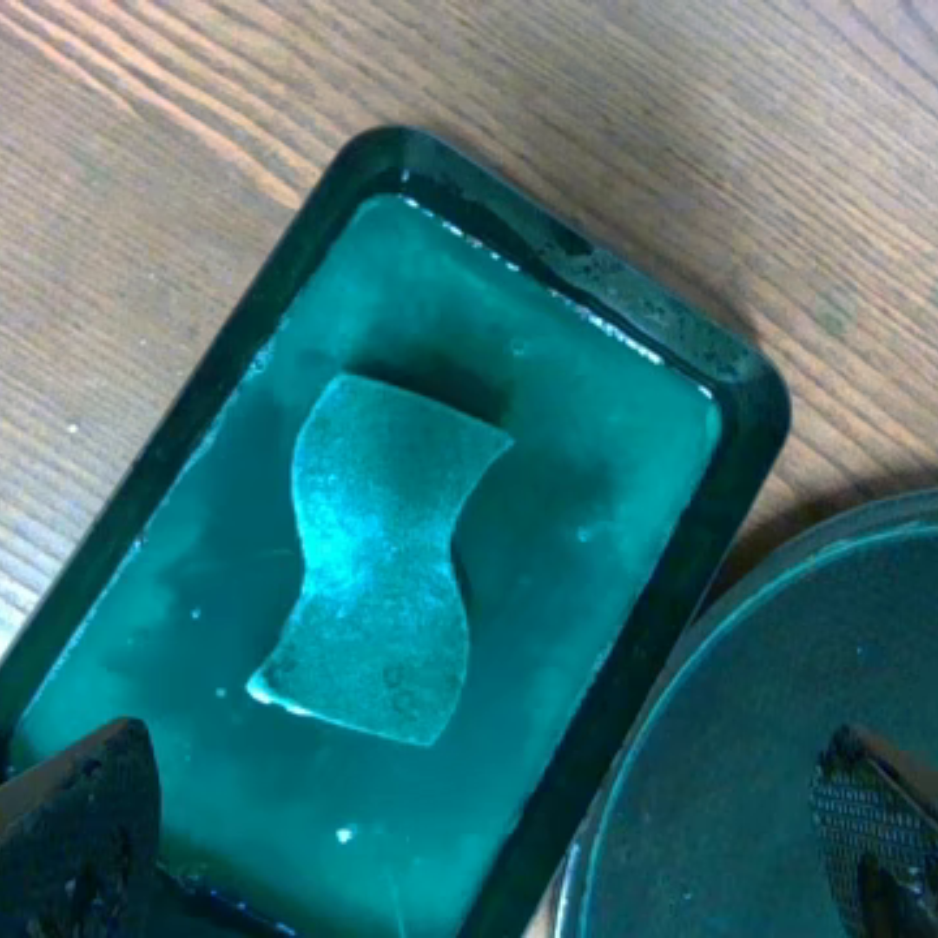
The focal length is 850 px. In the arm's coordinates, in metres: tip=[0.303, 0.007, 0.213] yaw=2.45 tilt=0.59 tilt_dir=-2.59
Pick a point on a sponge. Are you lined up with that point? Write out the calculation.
Sponge: at (379, 564)
Spot straight below the gripper: (360, 626)
Error right in the picture ≈ 0.006 m
Error up in the picture ≈ 0.021 m
Picture right, in the arm's axes = (cos(yaw), sin(yaw)) = (cos(2.45), sin(2.45)) = (-0.770, 0.638)
Picture up, in the arm's axes = (-sin(yaw), cos(yaw)) = (-0.638, -0.770)
Move = error right × picture right + error up × picture up = 0.006 × (-0.770, 0.638) + 0.021 × (-0.638, -0.770) = (-0.018, -0.012) m
Goal = tip + move = (0.303, 0.007) + (-0.018, -0.012) = (0.285, -0.005) m
Distance to move = √((-0.018)² + (-0.012)²) = 0.022 m
Lined up (within 0.02 m)? 0.022 ≥ 0.02, so no
